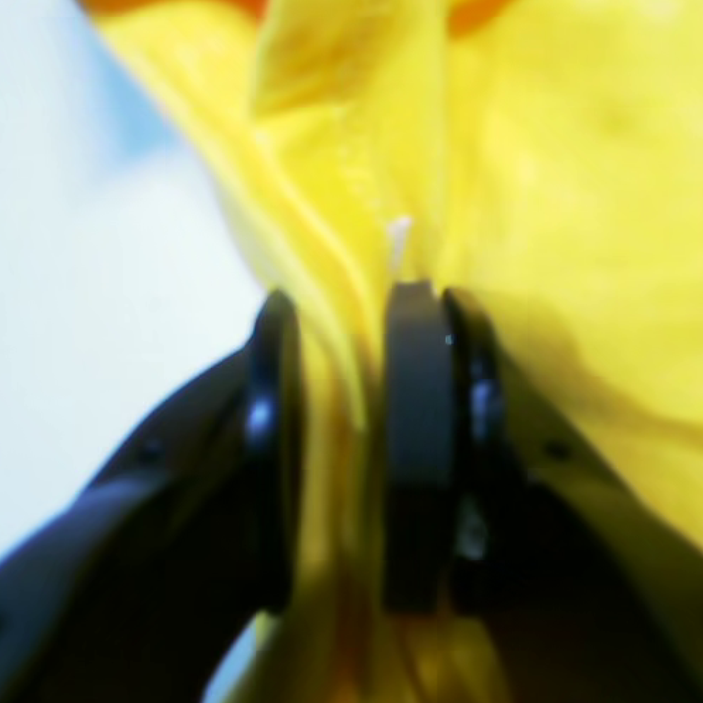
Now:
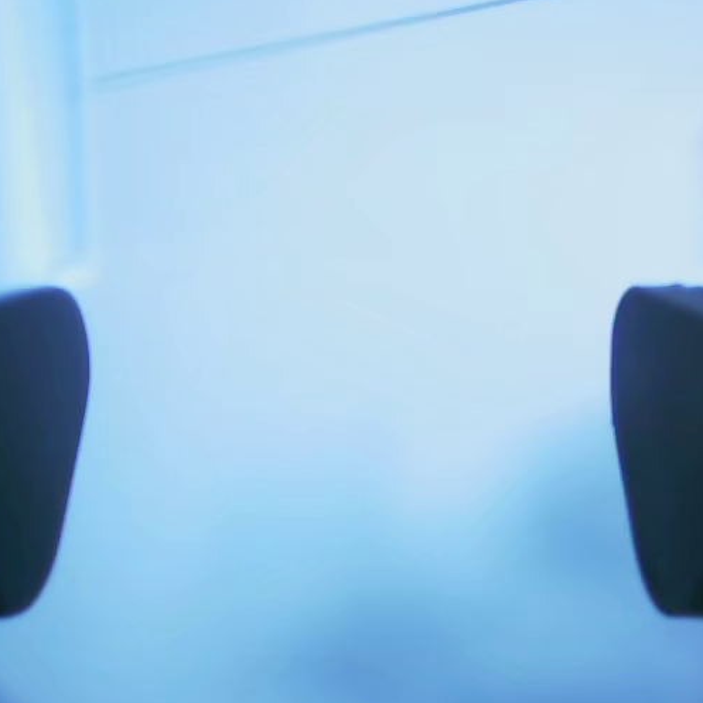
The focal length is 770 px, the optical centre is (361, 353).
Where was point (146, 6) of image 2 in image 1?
out of view
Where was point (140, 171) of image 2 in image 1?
out of view
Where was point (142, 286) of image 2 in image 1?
out of view
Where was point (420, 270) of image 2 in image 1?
out of view
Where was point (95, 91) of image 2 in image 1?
out of view
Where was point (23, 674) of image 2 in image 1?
out of view
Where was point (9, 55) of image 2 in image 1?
out of view
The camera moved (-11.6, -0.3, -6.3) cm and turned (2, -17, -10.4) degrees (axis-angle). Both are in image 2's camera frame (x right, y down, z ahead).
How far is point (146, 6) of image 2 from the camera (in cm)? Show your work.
Same point in image 1: out of view, so can't triangulate
Estimated depth ≈ 34.8 cm
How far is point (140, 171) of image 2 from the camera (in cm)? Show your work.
Same point in image 1: out of view, so can't triangulate
Estimated depth ≈ 37.4 cm
